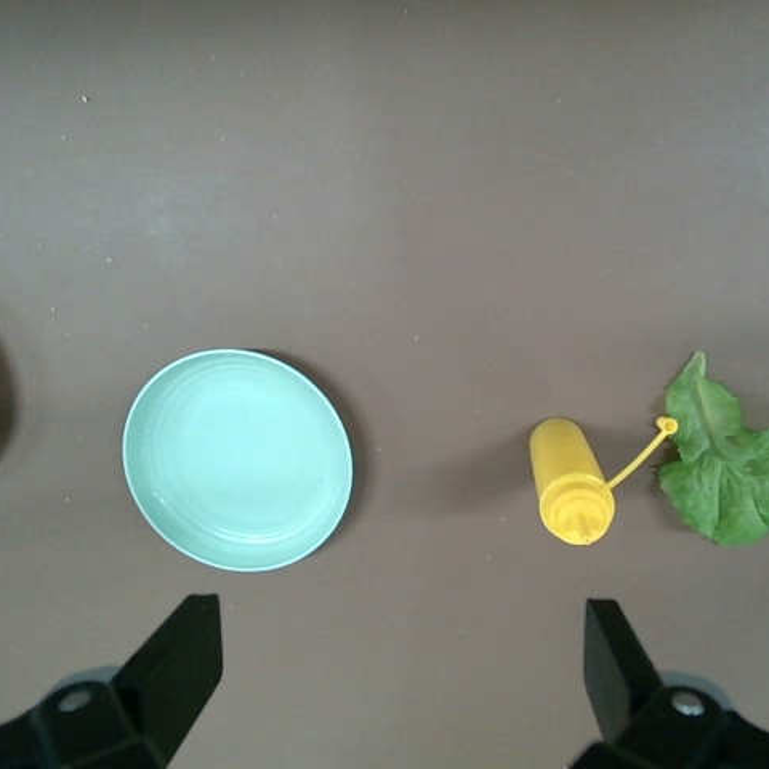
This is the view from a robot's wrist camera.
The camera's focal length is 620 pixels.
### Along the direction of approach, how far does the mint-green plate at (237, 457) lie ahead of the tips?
37.7 cm

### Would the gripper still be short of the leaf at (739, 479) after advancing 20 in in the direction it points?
No

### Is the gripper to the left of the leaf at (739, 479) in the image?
Yes

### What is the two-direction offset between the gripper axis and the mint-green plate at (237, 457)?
17.0 cm to the left, then 4.5 cm down

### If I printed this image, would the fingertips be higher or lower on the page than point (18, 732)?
Higher

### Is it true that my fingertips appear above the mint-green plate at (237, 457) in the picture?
No

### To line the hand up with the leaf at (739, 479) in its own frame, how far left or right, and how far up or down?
25.8 cm to the right, then 5.9 cm down

